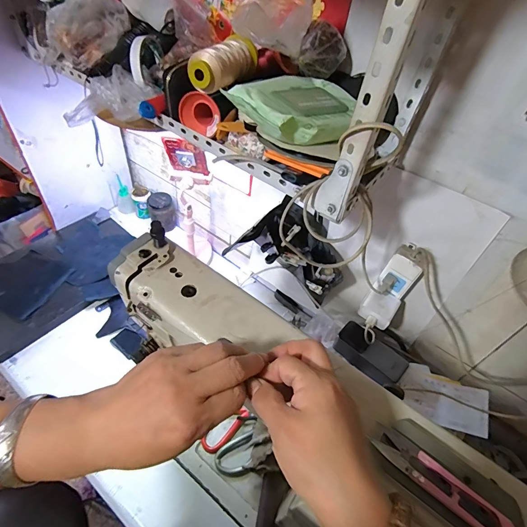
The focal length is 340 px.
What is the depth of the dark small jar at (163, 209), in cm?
95.7
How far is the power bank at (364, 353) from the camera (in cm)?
64.3
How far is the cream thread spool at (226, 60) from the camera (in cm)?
46.3
